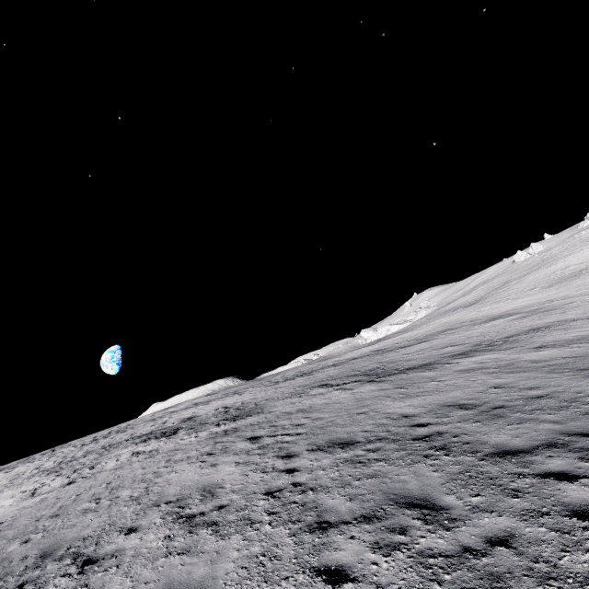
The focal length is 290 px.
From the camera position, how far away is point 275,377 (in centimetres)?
4734

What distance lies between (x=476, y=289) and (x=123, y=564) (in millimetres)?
83852

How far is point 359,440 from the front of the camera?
9.05m

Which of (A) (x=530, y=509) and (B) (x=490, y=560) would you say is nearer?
(B) (x=490, y=560)

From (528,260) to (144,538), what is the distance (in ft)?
293

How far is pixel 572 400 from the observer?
26.1 feet

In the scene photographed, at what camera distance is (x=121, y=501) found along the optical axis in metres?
9.70

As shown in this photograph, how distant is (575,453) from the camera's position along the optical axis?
18.2ft

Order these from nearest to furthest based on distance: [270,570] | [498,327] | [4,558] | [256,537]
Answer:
[270,570] < [256,537] < [4,558] < [498,327]

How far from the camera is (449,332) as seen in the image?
108ft

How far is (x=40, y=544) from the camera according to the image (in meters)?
8.24

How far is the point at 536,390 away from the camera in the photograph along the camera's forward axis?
945 centimetres

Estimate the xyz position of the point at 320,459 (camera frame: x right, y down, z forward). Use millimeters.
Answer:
(742, 4672, 8328)

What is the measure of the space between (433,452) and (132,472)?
1292cm

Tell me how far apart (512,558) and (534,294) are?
4558 centimetres

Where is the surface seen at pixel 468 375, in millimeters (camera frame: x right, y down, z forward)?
(7995, 3734, 13500)

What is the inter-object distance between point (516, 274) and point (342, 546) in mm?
72195

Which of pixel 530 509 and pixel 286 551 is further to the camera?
pixel 286 551

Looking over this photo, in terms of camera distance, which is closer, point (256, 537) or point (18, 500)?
point (256, 537)

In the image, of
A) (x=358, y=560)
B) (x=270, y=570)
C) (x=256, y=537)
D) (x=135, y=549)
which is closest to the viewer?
(x=358, y=560)

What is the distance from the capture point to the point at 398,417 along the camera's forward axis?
10.3 m

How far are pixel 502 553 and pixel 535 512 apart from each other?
1047 millimetres

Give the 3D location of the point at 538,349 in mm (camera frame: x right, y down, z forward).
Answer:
(12692, 2844, 15297)
